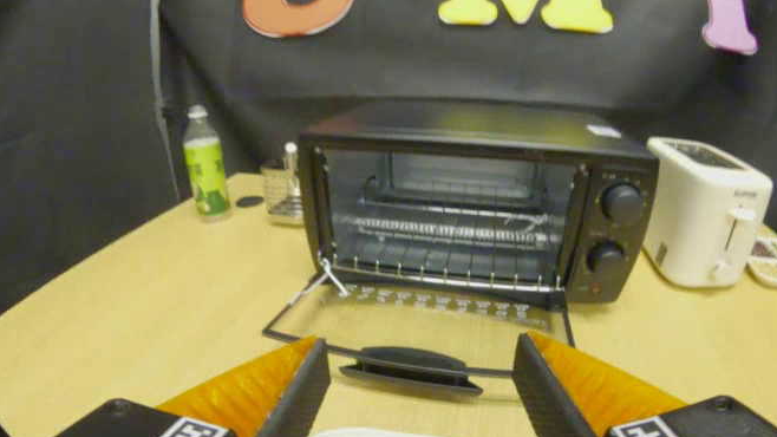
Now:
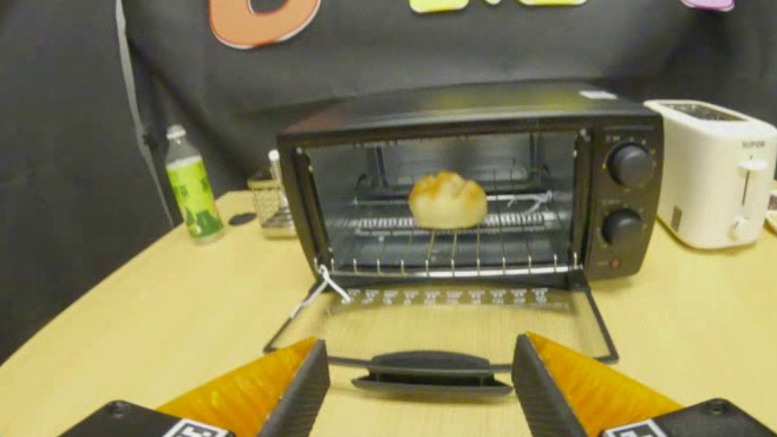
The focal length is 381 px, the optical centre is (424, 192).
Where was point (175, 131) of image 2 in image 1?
[196, 111]
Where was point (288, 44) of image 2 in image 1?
[316, 38]
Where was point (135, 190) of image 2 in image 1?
[146, 160]
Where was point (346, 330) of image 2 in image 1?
[339, 320]
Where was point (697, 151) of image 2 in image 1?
[690, 194]
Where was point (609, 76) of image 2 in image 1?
[621, 107]
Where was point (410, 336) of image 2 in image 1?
[398, 333]
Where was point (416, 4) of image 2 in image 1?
[444, 14]
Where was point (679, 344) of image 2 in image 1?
[642, 370]
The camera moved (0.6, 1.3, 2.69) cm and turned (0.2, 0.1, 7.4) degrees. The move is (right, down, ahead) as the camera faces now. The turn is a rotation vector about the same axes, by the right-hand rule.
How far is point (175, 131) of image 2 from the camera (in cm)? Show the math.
In image 1: (196, 111)
Lens distortion: too large to triangulate
Depth by eye: about 46.3 cm
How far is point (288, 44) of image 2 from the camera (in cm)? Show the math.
In image 1: (316, 38)
Lens distortion: too large to triangulate
Depth by eye: about 67.1 cm
